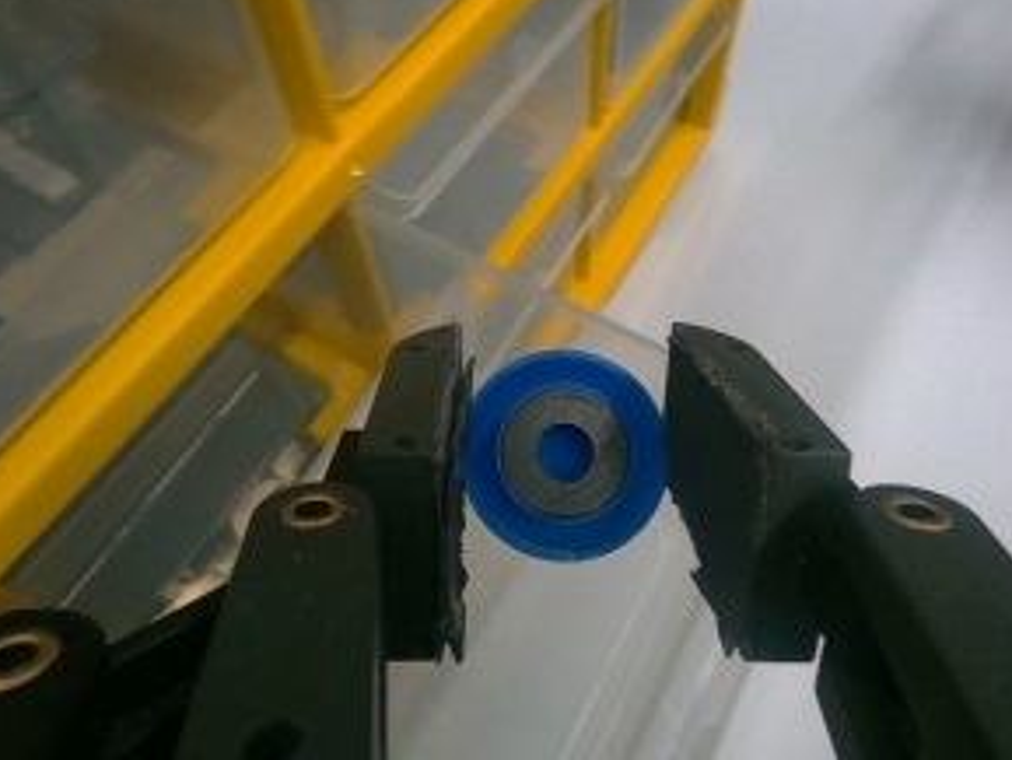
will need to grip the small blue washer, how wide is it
2.3 centimetres.
